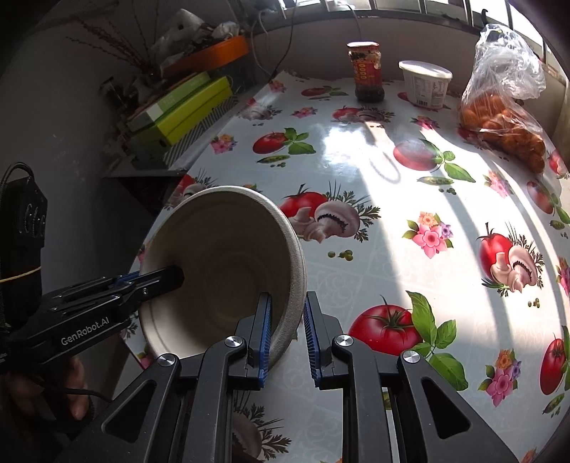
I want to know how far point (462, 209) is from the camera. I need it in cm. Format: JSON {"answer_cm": 19.6}
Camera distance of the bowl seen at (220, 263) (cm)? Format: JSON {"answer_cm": 17.2}
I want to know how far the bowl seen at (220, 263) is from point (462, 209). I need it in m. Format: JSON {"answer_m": 0.271}
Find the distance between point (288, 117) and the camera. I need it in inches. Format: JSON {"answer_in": 16.0}
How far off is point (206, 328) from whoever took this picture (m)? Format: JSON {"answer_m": 0.157}
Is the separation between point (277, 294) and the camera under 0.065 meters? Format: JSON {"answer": false}
